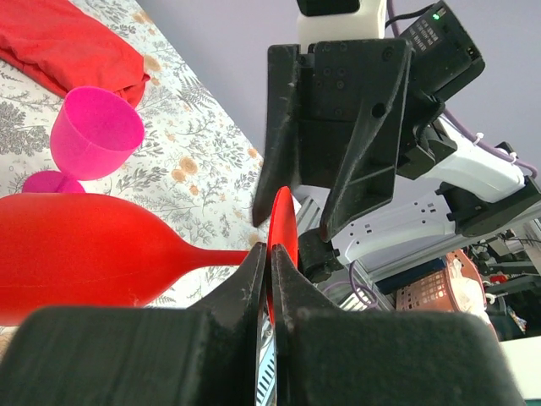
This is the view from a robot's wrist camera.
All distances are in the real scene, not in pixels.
| Euclidean distance the point at (527, 134) to the point at (255, 44) | 63cm. |
| the point at (456, 63) depth from viewpoint | 24cm. |
| the point at (255, 44) depth (from camera) | 80cm. |
| camera range to the point at (500, 277) | 130cm. |
| sensor-to-point at (527, 134) distance | 68cm. |
| real distance the point at (131, 212) to the point at (456, 63) | 25cm. |
| deeper of the point at (476, 386) and the point at (131, 212) | The point at (131, 212). |
